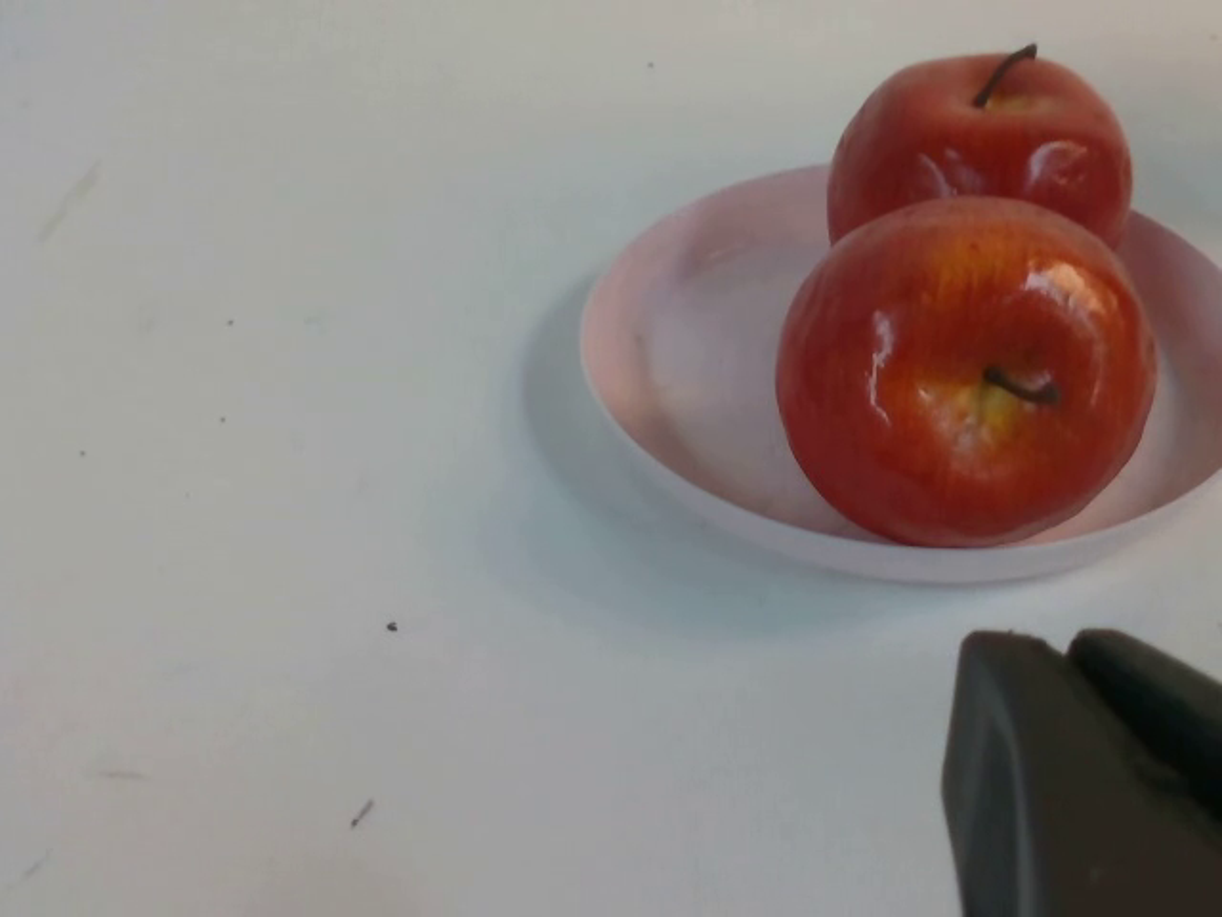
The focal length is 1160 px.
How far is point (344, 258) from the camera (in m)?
0.410
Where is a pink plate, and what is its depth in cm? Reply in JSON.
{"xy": [680, 323], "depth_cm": 36.3}
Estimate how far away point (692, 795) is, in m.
0.242
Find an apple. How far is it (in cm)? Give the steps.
Position in the image: (969, 367)
Edges: (776, 371), (1156, 371)
Span in pixels = 1156 - 776 = 380 px
True span ≈ 8.1 cm
Distance from the camera = focal length · true span / span in pixels = 1160 · 8.1 / 380 = 24.7 cm
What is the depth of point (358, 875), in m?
0.233
